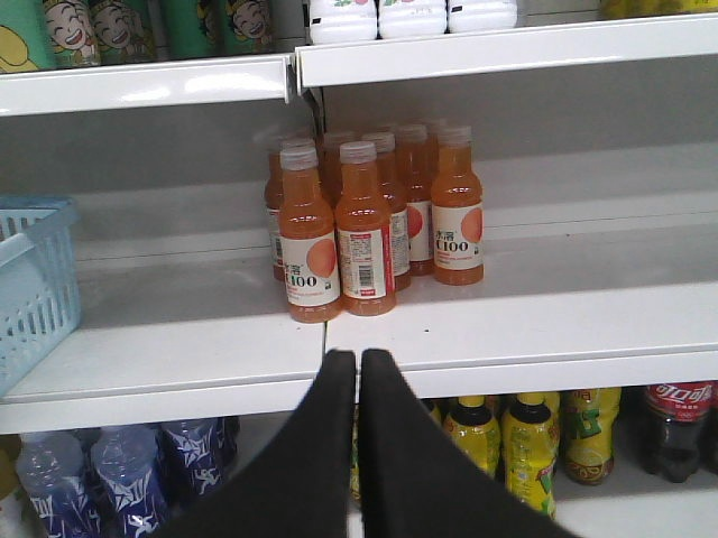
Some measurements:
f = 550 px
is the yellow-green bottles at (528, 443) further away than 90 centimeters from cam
no
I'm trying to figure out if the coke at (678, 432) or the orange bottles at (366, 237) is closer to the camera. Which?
The orange bottles, it seems.
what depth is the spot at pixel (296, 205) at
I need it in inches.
Close to 23.7 inches.
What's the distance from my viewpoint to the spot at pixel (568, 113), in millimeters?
About 797 millimeters.
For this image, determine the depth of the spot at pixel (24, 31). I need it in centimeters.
I'd say 46.2 centimeters.
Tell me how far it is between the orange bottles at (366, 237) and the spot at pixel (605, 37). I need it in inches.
approx 11.6 inches
